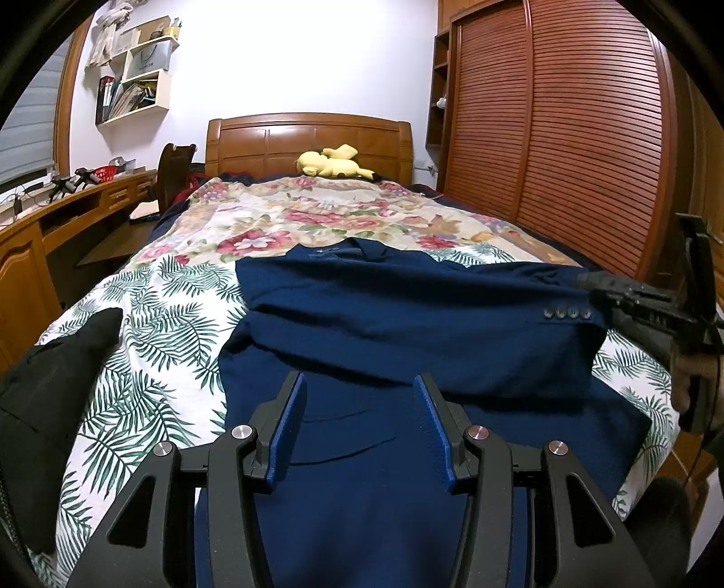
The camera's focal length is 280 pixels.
- point 520,129 depth: 37.0 inches
- point-to-point distance point 472,148–point 520,129: 15.8 inches
- estimated depth of point 554,490: 1.9 inches
- point 139,327 distance from lens: 13.2 inches
